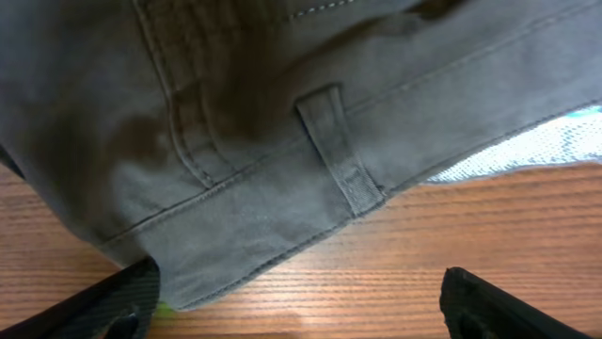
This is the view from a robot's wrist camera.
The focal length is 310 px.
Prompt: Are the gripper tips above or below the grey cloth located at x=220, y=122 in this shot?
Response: below

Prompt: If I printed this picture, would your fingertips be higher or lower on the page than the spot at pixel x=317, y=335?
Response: higher

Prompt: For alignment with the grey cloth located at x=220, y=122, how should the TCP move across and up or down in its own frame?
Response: left: 2.7 cm / up: 4.1 cm

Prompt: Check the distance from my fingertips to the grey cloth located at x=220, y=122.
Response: 5.7 cm

